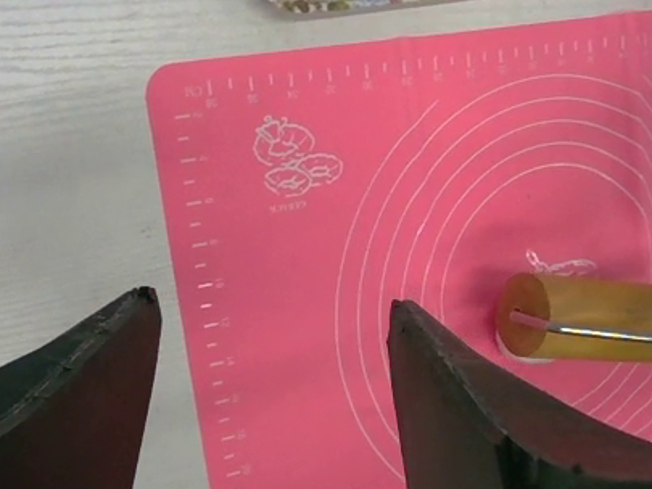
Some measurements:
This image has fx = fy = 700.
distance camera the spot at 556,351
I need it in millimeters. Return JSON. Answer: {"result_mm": 338}
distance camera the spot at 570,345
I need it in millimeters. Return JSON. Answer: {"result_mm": 334}
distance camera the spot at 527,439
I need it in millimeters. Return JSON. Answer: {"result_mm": 76}
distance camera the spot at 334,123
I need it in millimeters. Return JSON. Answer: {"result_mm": 334}
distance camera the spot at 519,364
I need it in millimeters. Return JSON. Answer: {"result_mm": 401}
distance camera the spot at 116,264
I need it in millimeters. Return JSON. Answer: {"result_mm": 306}
